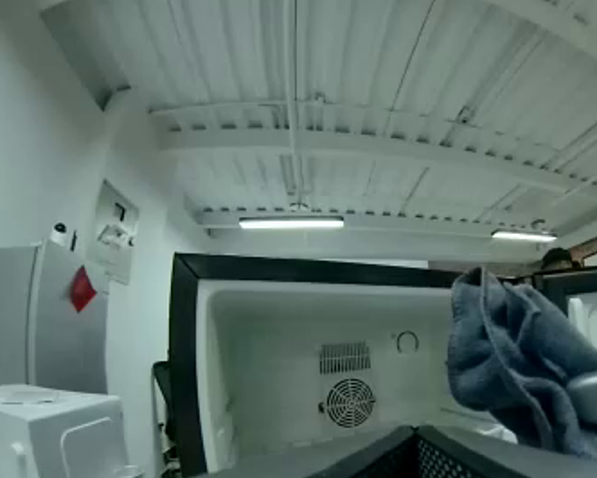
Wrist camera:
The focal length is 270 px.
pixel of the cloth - [515, 360]
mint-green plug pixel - Can't see any mint-green plug
